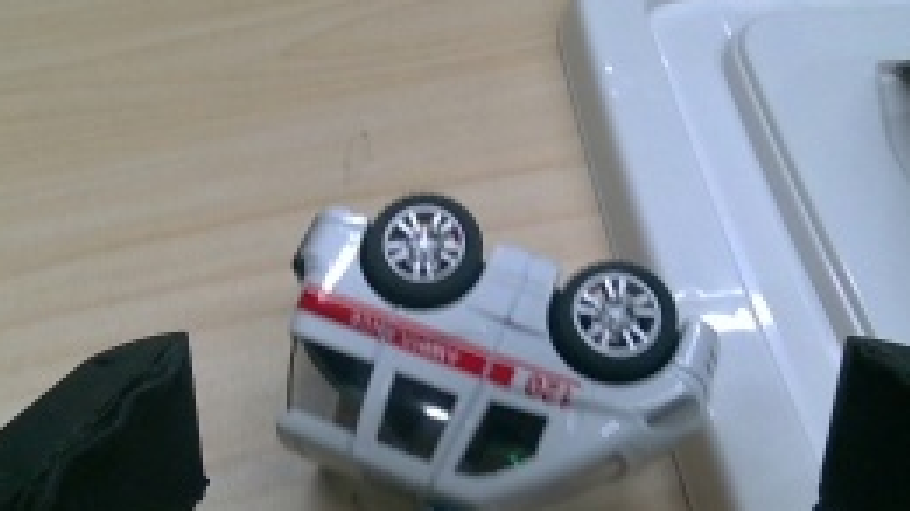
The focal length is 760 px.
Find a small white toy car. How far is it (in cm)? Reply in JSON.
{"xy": [491, 386], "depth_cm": 10.2}
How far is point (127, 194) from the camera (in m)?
0.164
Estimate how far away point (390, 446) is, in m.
0.103
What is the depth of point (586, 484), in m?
0.105
